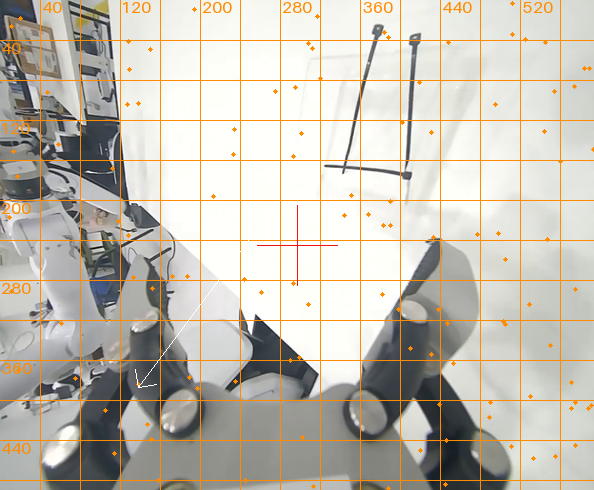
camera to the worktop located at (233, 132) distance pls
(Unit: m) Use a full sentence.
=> The worktop located at (233, 132) lies at roughly 0.304 m from the camera.
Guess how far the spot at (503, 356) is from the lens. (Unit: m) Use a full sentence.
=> The distance between the lens and the spot at (503, 356) is 0.167 m.
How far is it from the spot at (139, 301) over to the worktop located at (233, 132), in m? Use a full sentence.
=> Measured point to point, the spot at (139, 301) and the worktop located at (233, 132) are 0.269 m apart.
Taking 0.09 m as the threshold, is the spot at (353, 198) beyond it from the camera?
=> Yes
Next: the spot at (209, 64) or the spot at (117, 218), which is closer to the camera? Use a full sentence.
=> The nearer to the camera, of the spot at (209, 64) and the spot at (117, 218), is the spot at (209, 64).
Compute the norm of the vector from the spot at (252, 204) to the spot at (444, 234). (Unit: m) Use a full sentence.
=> distance from the spot at (252, 204) to the spot at (444, 234) is roughly 0.210 m
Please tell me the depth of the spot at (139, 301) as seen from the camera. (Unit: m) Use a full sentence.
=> The distance between the lens and the spot at (139, 301) is 0.091 m.
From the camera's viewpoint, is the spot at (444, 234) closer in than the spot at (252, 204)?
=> Yes
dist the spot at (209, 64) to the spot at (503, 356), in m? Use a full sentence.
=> The direct distance between the spot at (209, 64) and the spot at (503, 356) works out to 0.417 m.
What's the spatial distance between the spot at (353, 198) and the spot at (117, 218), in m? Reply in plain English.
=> Straight-line distance, the spot at (353, 198) to the spot at (117, 218): 3.431 m.
